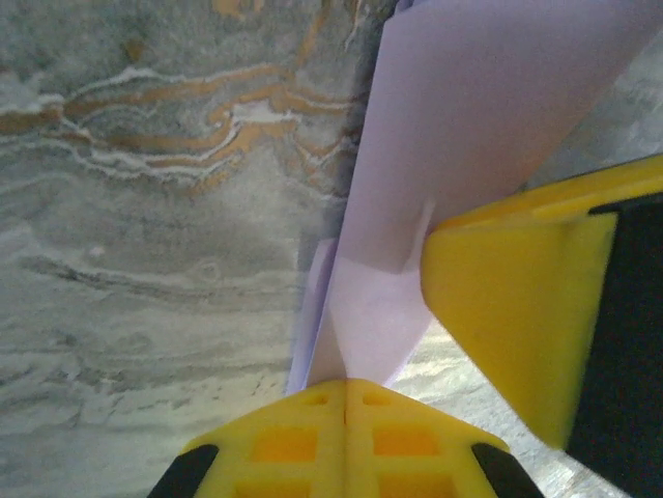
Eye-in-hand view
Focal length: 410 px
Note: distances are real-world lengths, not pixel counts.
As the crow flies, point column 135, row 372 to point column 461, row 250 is six centimetres.
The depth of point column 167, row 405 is seven centimetres.
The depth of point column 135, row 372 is seven centimetres.
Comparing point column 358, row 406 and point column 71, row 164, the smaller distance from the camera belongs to point column 71, row 164.
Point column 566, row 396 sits six centimetres from the camera.
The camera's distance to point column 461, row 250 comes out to seven centimetres.
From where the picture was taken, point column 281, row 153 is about seven centimetres away.
